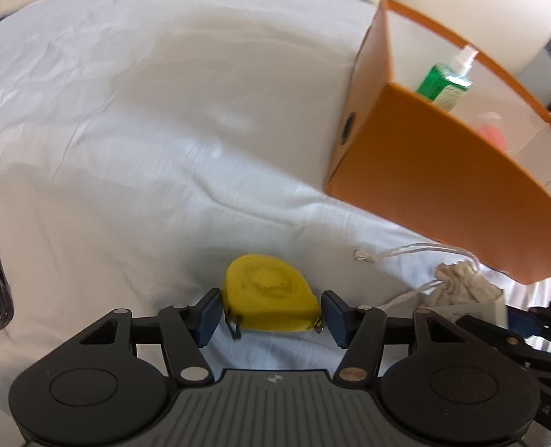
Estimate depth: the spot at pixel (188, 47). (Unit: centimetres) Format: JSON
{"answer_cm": 26.9}
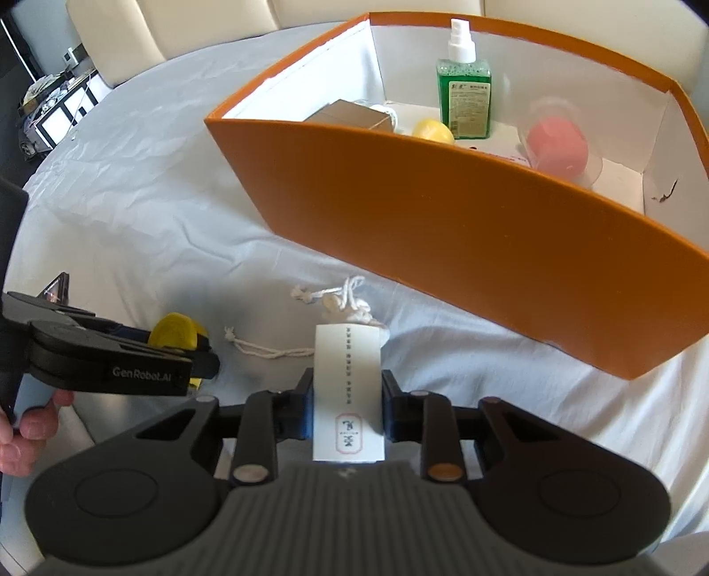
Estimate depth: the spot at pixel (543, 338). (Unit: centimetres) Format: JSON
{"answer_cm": 16.7}
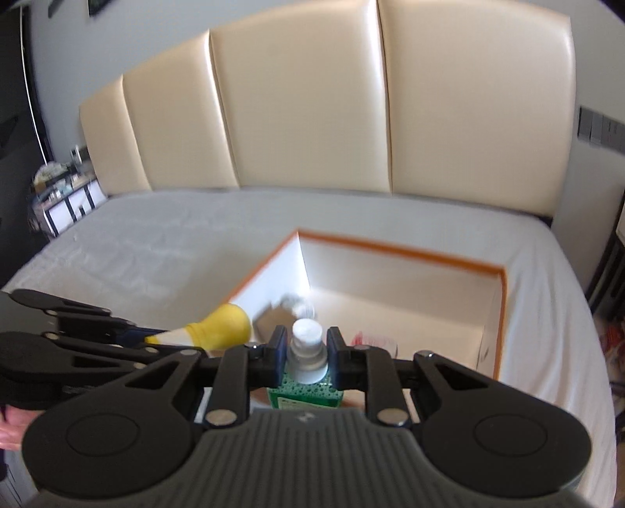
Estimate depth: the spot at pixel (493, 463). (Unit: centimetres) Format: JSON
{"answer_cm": 3.8}
